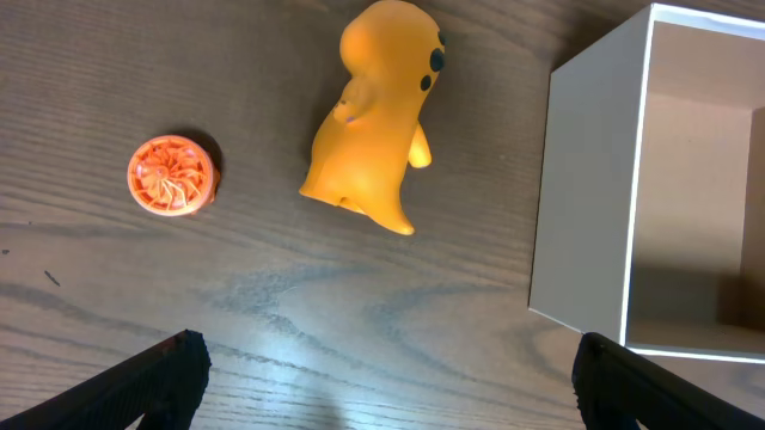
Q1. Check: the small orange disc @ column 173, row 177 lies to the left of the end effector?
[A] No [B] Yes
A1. B

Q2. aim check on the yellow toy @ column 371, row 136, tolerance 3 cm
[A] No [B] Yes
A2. B

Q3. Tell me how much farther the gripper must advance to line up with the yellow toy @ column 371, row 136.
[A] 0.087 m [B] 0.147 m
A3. B

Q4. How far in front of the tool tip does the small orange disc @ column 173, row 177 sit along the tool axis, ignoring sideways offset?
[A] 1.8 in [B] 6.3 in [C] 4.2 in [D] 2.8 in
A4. B

